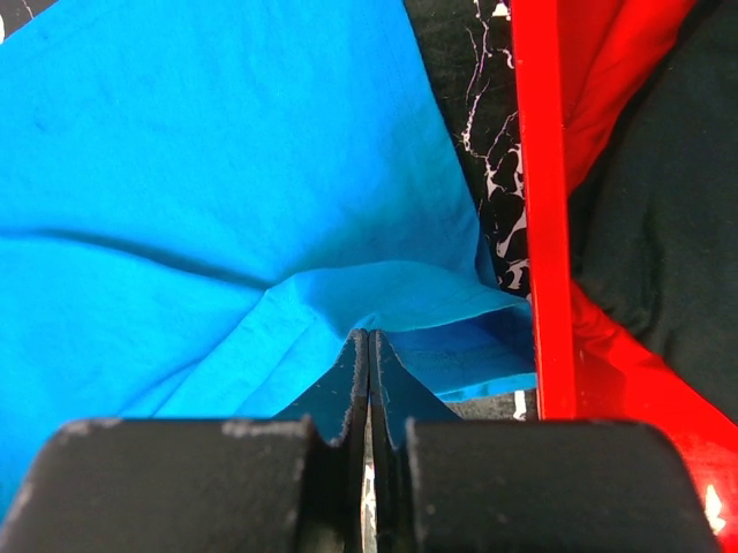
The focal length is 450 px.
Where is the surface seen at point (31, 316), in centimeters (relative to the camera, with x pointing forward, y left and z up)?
(34.2, 26.2, -2.7)

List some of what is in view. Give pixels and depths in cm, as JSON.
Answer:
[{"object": "black t-shirt", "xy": [657, 230], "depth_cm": 17.5}, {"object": "black shirt", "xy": [657, 207], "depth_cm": 17.1}, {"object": "red tray", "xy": [542, 138], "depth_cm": 15.5}]

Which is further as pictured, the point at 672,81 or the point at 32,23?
the point at 32,23

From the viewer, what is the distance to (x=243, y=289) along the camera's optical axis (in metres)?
0.28

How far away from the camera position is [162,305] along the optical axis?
1.009ft

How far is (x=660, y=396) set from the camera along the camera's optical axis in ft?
0.75

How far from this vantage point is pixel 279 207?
267mm

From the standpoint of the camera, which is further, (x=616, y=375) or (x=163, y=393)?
(x=163, y=393)

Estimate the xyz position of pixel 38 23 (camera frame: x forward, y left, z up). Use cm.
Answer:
(26.9, 20.1, 15.5)

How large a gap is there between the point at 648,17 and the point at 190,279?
0.28m

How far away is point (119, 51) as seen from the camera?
0.26 meters

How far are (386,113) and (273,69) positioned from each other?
0.220 feet

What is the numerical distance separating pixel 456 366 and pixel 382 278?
2.25 inches

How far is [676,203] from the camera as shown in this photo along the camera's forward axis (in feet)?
0.56

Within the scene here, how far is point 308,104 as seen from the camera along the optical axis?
245mm

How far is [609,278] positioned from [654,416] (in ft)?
0.41

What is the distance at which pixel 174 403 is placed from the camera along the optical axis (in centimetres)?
30.7
